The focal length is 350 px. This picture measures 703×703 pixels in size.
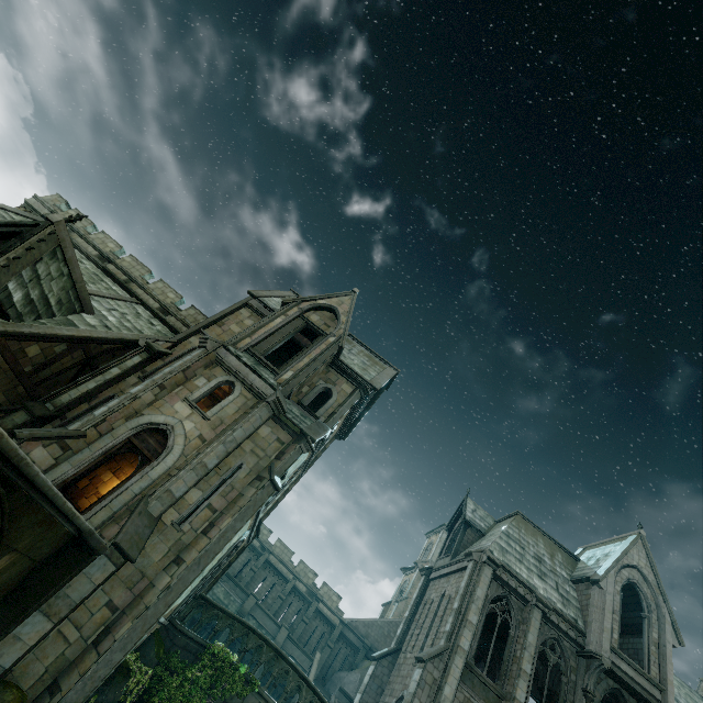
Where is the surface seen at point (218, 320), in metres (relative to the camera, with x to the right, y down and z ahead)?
(-7.62, -1.79, 20.08)

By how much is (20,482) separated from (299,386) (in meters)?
12.4

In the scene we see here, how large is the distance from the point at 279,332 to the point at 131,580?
11995 mm

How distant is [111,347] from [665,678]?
33.5 m

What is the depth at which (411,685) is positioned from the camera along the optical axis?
1678 cm

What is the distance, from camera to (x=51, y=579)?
8.60 m

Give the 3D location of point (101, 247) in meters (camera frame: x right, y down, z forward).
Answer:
(-16.65, -6.92, 23.42)

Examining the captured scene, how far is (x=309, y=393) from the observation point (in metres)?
18.9

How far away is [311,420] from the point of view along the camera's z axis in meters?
17.3

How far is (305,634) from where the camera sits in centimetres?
3119

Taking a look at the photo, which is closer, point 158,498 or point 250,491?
point 158,498

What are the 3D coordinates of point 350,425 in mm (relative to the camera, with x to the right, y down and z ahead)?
(-39, 5240, 24844)

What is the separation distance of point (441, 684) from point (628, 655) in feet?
46.0

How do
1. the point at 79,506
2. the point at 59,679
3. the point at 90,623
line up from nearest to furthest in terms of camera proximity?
the point at 59,679
the point at 90,623
the point at 79,506

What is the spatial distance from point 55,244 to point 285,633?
3077cm

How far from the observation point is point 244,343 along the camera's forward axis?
57.1 ft

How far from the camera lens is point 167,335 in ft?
66.7

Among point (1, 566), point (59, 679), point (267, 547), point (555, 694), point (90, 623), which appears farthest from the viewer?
point (267, 547)

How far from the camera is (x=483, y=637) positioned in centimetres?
2470

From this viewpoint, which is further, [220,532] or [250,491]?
[250,491]

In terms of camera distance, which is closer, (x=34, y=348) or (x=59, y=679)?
(x=59, y=679)

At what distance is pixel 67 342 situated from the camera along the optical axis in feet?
47.6

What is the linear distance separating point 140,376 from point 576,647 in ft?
90.1
